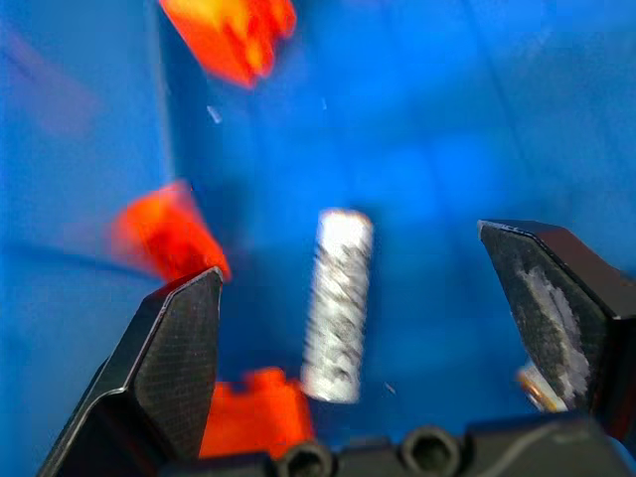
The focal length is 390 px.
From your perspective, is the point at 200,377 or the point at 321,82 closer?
the point at 200,377

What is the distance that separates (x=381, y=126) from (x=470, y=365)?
0.245ft

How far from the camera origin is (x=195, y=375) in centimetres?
8.1

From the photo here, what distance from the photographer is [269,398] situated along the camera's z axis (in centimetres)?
9.9

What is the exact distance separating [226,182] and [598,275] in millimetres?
98

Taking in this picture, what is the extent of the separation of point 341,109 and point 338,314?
65 mm

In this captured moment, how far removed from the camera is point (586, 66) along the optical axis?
124mm

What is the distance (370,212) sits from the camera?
4.65 inches

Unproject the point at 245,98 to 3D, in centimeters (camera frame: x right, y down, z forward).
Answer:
(-2.2, -4.6, 12.9)

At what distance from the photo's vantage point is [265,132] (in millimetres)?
127

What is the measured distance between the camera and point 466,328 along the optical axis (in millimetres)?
108

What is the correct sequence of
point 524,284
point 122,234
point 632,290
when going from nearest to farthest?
1. point 632,290
2. point 524,284
3. point 122,234

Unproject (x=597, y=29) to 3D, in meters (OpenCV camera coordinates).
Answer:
(0.093, -0.069, 0.127)

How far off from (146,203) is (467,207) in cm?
9.4

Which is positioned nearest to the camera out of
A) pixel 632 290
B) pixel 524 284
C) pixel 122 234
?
pixel 632 290

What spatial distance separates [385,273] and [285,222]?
33 millimetres

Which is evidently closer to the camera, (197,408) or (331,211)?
(197,408)

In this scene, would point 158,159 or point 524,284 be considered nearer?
point 524,284

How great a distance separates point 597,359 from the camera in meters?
0.06

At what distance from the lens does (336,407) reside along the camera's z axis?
0.349 ft

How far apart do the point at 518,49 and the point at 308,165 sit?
79 mm

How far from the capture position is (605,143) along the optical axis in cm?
11.8

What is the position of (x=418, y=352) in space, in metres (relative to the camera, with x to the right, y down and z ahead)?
(0.029, 0.031, 0.108)
